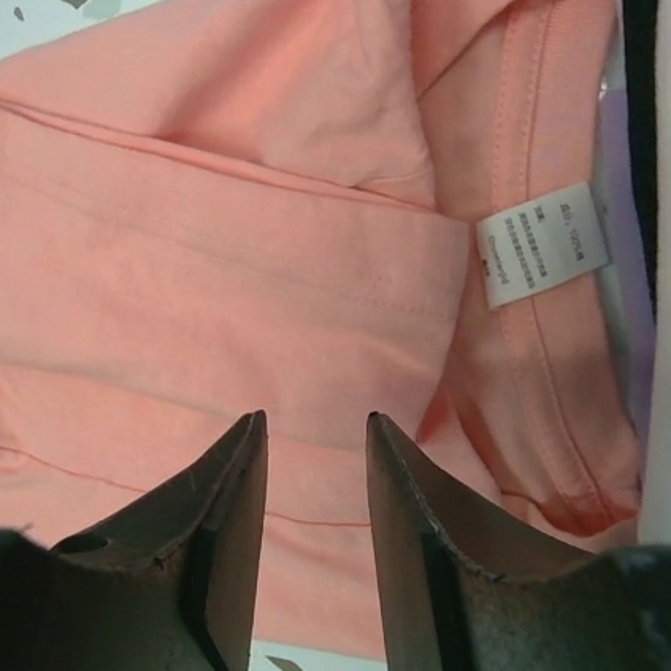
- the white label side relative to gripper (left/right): Right.
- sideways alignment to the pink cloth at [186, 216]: 41 mm to the left.
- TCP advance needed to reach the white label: 53 mm.
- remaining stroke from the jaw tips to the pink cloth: 76 mm.
